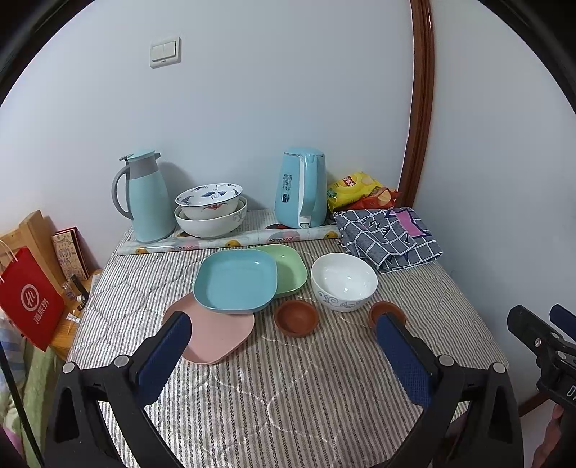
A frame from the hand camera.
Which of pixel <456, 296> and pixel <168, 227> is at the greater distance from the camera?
pixel <168, 227>
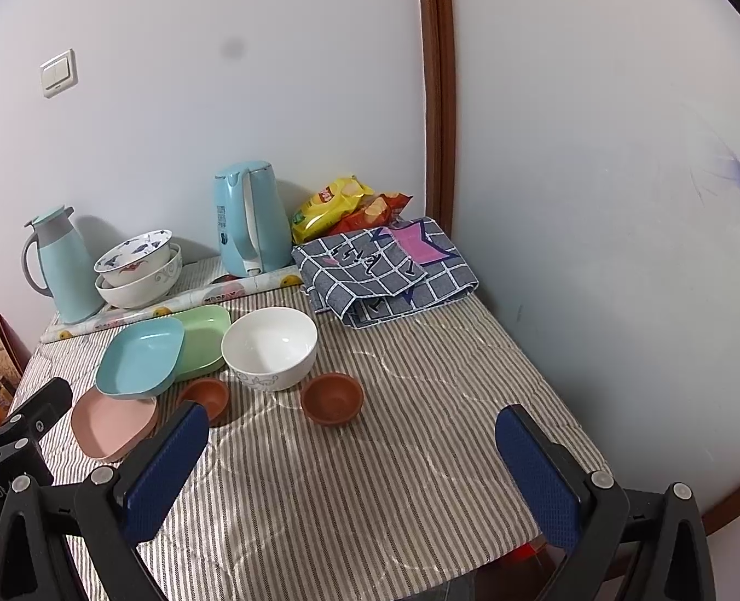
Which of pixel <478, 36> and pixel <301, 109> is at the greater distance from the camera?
pixel <301, 109>
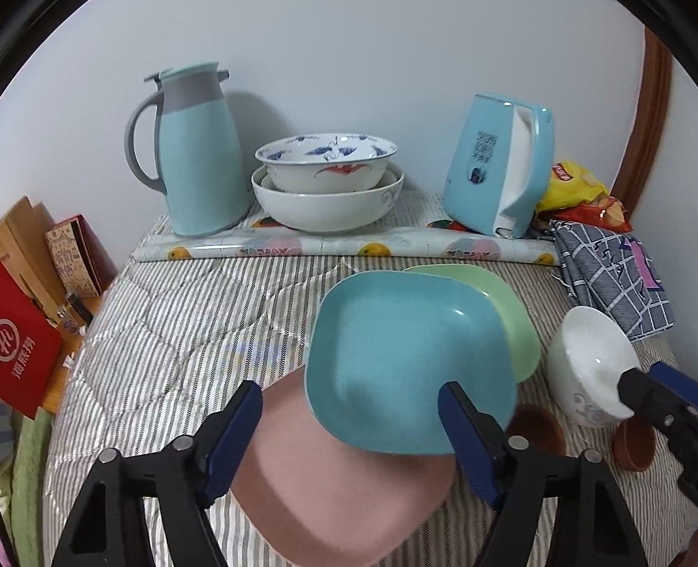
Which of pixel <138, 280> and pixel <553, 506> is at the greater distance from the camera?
pixel <138, 280>
